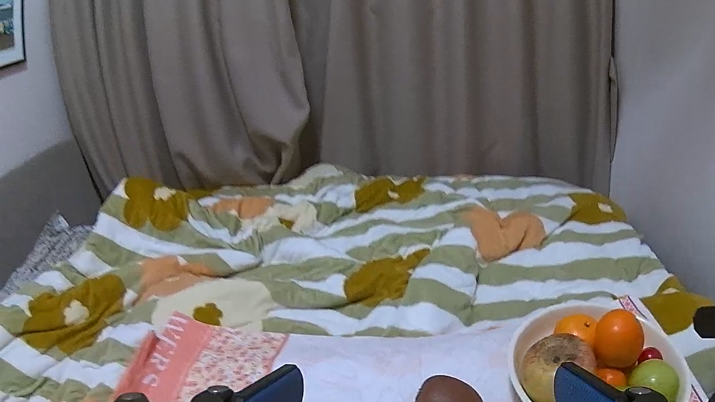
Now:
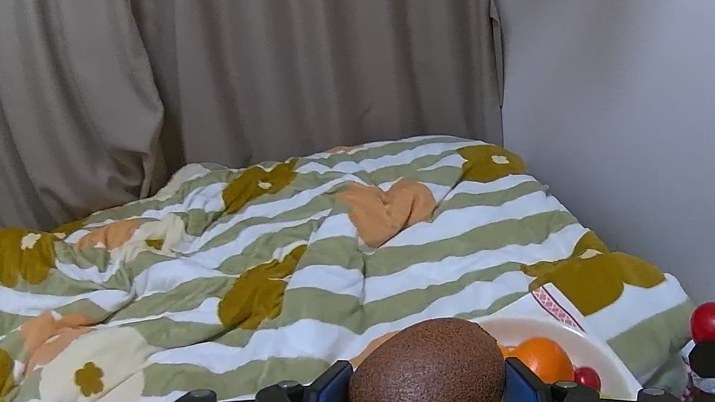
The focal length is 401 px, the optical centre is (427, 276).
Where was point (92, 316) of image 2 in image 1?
[216, 269]
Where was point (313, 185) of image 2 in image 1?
[438, 202]
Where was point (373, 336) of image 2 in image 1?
[478, 328]
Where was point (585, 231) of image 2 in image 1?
[669, 275]
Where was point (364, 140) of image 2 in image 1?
[486, 172]
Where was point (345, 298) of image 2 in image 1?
[460, 294]
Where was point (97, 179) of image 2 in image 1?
[234, 157]
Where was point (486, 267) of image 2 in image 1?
[581, 292]
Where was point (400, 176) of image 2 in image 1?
[516, 208]
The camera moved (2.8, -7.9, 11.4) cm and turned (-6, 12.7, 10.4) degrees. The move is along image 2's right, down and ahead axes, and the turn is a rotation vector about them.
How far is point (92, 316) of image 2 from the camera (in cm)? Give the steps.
In image 1: (216, 269)
Lens distortion: too large to triangulate
Estimated depth ≈ 64.3 cm
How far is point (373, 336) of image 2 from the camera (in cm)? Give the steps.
In image 1: (478, 328)
Lens distortion: small
Corrected for the turn = (478, 328) rotated by (6, -12.7, -10.4) degrees = (394, 284)
Parallax in y = 284 - 336 = -52 px
Pixels from centre = 284 - 276 = 8 px
Depth = (focal length * move down - pixels from centre * move ahead) / parallax = (401 * (-7.9) - 8 * 11.4) / (-52) = (-3167.9 - 91.2) / (-52) = -3259.1 / (-52) = 62.7 cm
